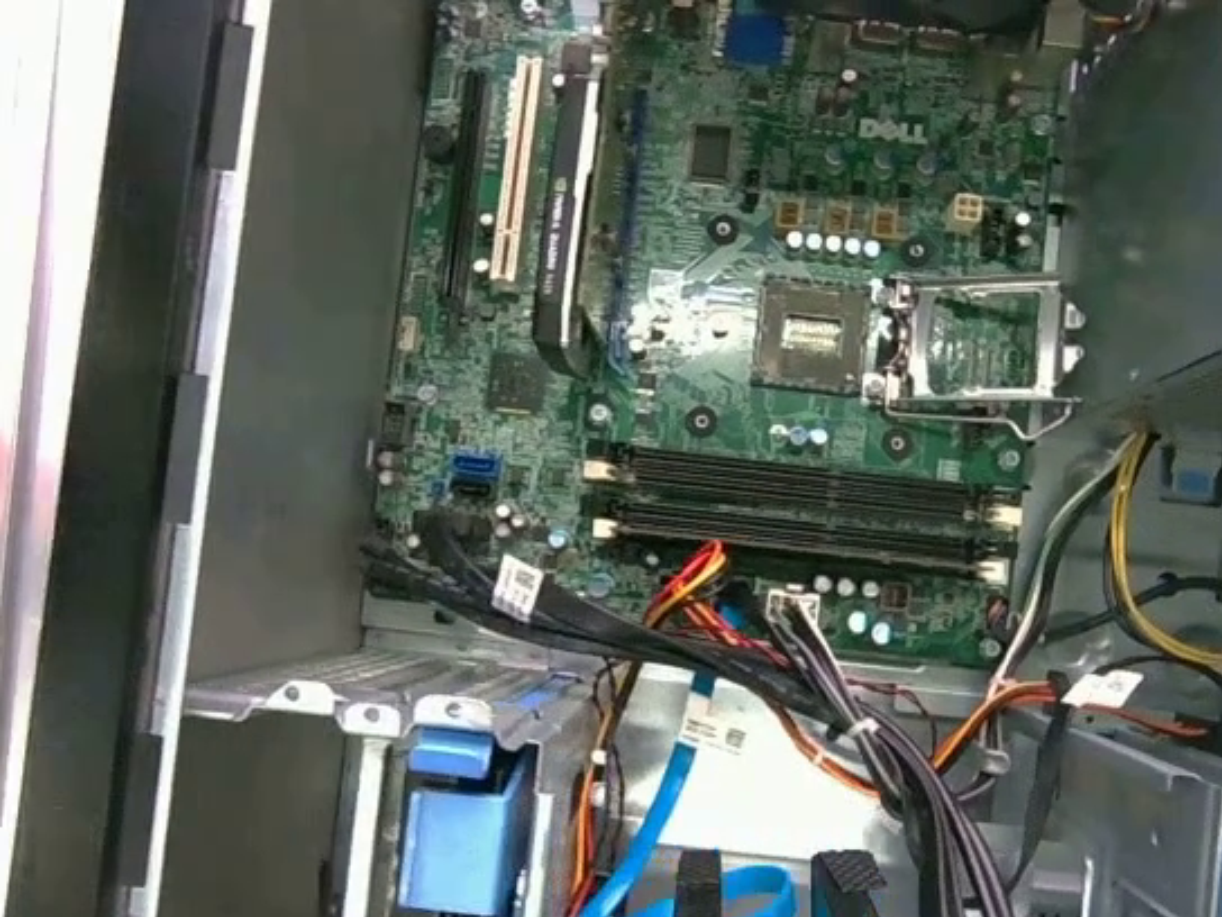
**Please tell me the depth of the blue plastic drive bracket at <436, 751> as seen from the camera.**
19.0 cm

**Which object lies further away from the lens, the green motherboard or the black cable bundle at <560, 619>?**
the green motherboard

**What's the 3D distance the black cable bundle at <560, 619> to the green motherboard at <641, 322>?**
13.2 cm

